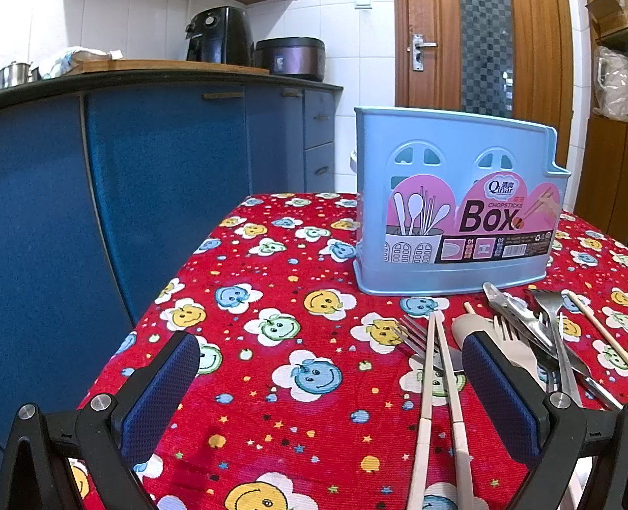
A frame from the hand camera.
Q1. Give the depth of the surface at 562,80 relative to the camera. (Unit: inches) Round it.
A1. 36 inches

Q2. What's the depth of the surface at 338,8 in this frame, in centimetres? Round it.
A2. 118 centimetres

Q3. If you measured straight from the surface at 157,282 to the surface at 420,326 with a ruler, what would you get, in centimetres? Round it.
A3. 55 centimetres

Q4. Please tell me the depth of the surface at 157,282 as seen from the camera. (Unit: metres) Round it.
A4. 0.59 metres

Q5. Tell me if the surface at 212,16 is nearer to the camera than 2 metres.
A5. yep

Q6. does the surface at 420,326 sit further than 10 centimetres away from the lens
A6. yep

